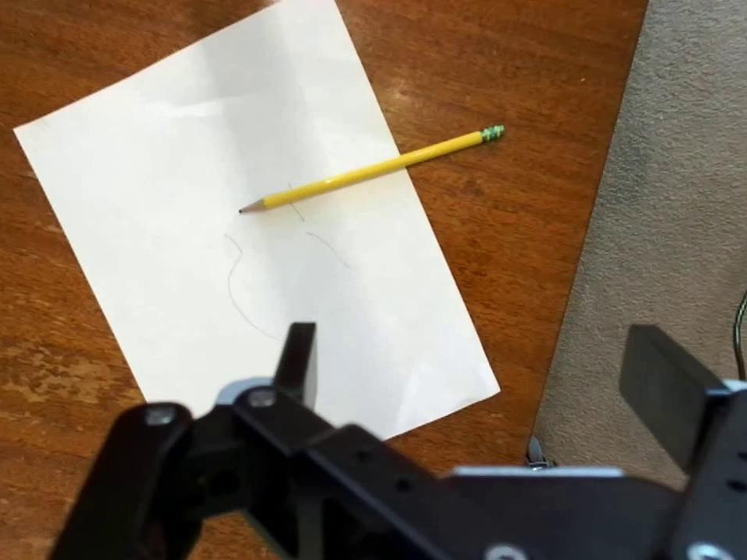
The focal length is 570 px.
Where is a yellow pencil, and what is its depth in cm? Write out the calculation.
Pixel: (372, 171)
Edges: (240, 212), (504, 130)
Apparent size = √((504 - 240)² + (212 - 130)²) = 276 px
Real size ≈ 17.4 cm
Distance = focal length × real size / apparent size = 570 × 17.4 / 276 = 35.9 cm
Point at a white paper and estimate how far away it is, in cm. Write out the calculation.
Pixel: (277, 264)
Edges: (112, 331), (413, 184)
Apparent size = √((413 - 112)² + (331 - 184)²) = 335 px
Real size ≈ 21.7 cm
Distance = focal length × real size / apparent size = 570 × 21.7 / 335 = 36.9 cm
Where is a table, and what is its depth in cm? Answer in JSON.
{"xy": [518, 249], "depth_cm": 36.6}
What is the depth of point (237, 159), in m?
0.36
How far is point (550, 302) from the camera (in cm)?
37.0
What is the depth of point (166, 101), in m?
0.36
